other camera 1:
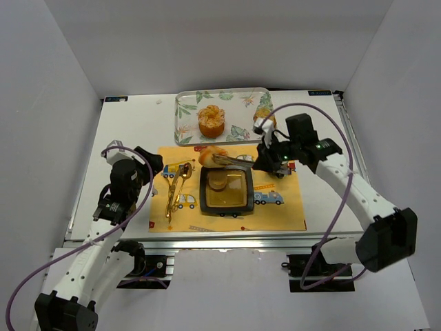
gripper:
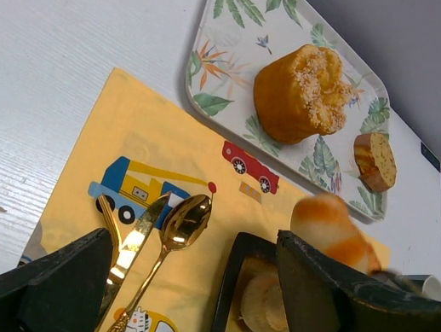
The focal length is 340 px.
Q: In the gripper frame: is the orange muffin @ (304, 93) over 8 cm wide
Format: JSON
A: {"estimate": true}
